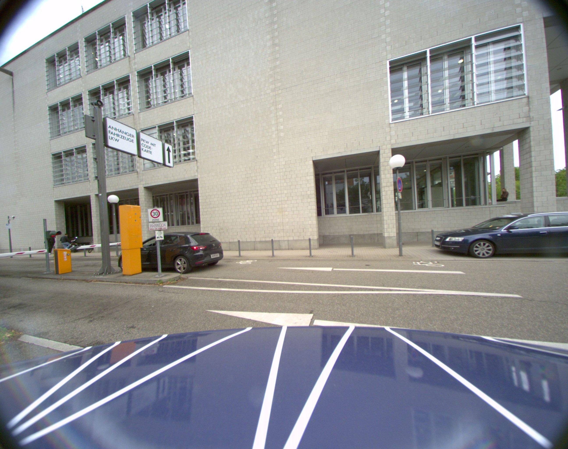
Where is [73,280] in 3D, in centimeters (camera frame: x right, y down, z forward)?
(-711, 180, 670)

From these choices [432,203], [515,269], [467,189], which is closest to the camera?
[515,269]

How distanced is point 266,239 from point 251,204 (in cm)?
226

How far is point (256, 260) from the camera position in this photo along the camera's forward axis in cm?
955

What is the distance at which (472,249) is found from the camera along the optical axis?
678cm

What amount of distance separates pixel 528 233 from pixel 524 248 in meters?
0.47

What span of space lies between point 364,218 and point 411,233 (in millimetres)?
2649

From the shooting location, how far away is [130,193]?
52.9ft

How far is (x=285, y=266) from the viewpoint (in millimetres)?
7650

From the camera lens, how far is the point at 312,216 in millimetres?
10646

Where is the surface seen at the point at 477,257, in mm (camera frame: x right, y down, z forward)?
(6491, 1034, 6727)

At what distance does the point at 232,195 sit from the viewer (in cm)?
1213

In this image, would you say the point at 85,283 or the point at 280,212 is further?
the point at 280,212

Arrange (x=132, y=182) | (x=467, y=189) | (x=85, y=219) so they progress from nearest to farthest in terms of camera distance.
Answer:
(x=467, y=189)
(x=132, y=182)
(x=85, y=219)

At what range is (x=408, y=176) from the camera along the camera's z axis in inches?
674

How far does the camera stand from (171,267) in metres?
6.78

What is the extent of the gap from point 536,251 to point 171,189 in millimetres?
19085

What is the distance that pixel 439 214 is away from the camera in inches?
434

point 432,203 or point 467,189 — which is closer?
point 432,203

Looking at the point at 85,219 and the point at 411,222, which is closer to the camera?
the point at 411,222

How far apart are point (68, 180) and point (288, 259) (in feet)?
71.9

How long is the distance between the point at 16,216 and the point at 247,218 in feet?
85.2

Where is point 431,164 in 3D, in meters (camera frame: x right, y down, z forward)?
(9.92, -4.19, 13.54)
